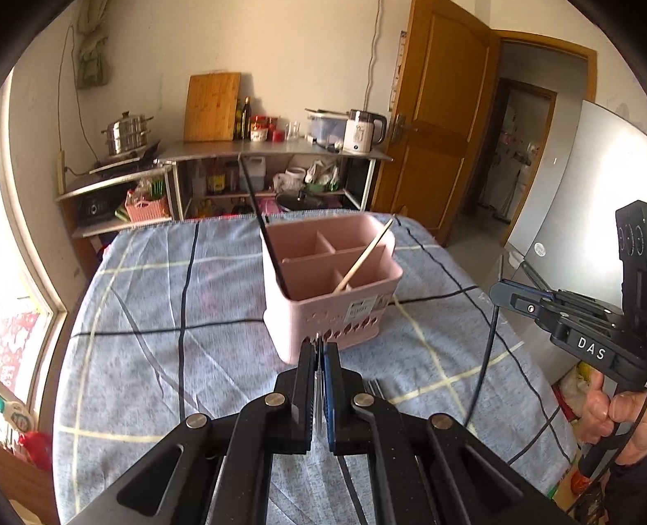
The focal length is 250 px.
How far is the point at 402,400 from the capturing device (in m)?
0.262

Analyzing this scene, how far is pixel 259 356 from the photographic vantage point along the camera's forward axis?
0.289m

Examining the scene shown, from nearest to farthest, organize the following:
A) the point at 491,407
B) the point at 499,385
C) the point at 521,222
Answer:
the point at 491,407
the point at 499,385
the point at 521,222

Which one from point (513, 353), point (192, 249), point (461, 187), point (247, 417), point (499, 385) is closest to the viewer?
point (247, 417)

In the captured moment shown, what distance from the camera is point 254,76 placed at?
1.164 metres

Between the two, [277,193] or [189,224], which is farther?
[277,193]

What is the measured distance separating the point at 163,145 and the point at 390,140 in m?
1.371

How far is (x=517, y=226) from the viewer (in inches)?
86.50

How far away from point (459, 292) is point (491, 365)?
167 mm

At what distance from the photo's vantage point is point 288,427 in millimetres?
67

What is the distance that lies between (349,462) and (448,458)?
8.43 inches

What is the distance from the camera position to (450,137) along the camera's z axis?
1.370 metres

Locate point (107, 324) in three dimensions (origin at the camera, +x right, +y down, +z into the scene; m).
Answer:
(-0.331, 0.085, 0.271)

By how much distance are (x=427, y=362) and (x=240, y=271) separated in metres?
0.324

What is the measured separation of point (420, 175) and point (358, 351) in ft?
4.936

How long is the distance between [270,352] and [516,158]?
4.104 m

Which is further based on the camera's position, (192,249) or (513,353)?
(192,249)

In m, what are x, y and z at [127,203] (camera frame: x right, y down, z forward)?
(-0.986, -0.324, 0.969)

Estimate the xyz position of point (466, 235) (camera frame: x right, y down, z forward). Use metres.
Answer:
(1.532, -0.320, 2.409)

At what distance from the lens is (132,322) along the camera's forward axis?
286 mm

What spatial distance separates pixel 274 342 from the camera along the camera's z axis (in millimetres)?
311

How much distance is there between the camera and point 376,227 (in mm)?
319

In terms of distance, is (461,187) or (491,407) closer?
(491,407)
